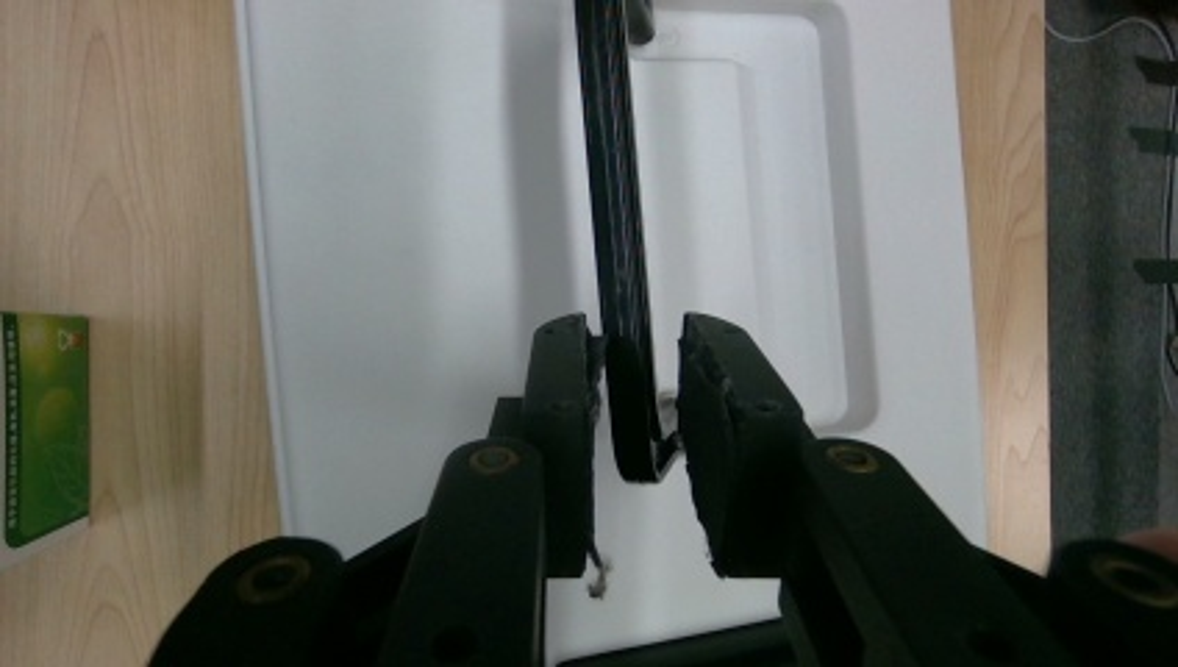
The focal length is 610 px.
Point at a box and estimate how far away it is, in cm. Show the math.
Location: (43, 340)
Edge pixels: (44, 315), (44, 546)
Size in pixels = 546 - 315 = 231 px
Actual size ≈ 8.3 cm
Distance = focal length × actual size / size in pixels = 610 × 8.3 / 231 = 21.9 cm
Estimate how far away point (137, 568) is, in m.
0.247
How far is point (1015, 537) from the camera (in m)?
0.335
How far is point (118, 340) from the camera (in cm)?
24.6
